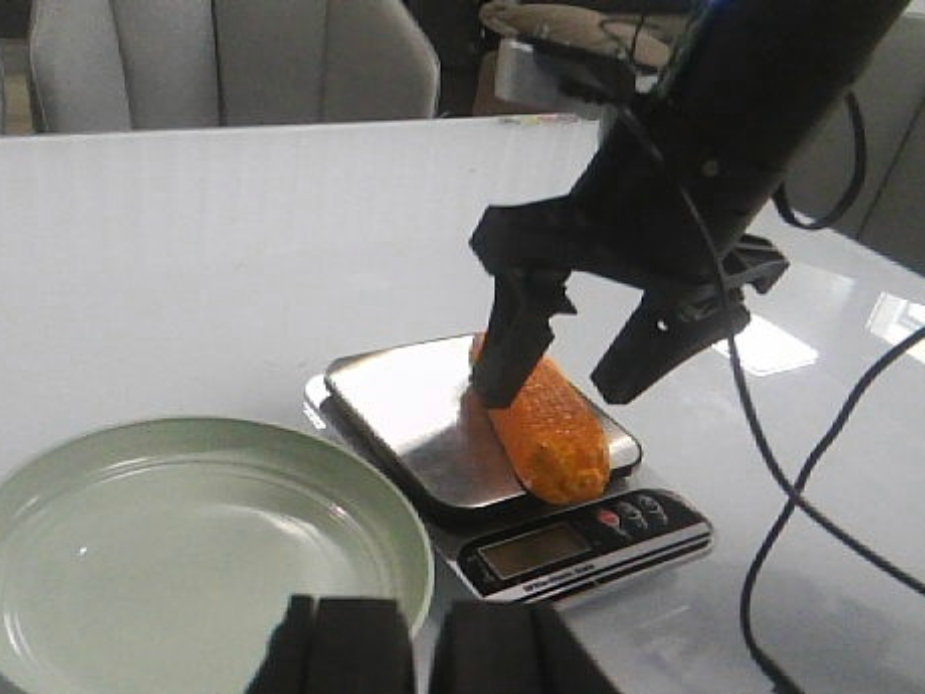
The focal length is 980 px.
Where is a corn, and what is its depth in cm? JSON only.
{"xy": [551, 437], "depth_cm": 46.0}
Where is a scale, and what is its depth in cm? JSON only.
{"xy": [399, 403], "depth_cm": 52.8}
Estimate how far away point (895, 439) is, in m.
0.655
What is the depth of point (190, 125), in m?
1.188
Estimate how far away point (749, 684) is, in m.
0.455
